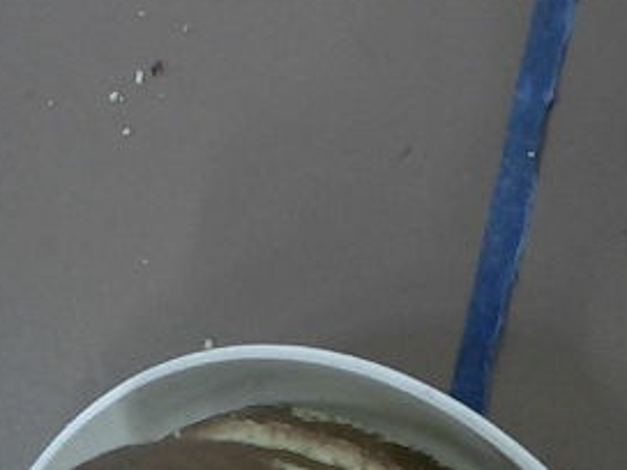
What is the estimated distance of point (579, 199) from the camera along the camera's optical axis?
23.2 cm

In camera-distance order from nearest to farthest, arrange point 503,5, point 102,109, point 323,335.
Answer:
point 503,5 → point 323,335 → point 102,109

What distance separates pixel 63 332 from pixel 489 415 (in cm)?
13.3

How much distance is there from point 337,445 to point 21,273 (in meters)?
0.155

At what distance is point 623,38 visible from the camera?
0.228 metres

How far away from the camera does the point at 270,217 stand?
0.275 metres

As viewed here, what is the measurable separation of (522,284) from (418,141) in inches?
1.69

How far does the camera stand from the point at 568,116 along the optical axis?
0.767 ft

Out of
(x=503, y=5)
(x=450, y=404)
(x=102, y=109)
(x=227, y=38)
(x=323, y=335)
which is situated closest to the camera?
(x=450, y=404)

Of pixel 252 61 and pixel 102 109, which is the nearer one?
pixel 252 61

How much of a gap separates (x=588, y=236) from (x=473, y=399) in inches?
1.81

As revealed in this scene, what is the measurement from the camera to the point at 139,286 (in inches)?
11.69

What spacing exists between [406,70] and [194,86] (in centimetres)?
6.4

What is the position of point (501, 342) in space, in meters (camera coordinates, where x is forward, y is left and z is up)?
(0.239, -0.042, -0.024)

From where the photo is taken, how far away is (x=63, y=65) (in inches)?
12.45

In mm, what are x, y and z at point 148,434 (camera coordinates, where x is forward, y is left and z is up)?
(264, 41, -49)

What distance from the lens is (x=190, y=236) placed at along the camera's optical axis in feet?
0.946

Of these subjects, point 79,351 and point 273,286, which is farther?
point 79,351

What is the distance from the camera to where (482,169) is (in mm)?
244

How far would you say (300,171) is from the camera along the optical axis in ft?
0.888

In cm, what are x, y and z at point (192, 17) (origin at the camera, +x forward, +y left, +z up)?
(29.1, 3.3, 5.9)

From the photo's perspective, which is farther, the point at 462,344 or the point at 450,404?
the point at 462,344

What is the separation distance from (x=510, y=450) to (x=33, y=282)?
0.167 meters
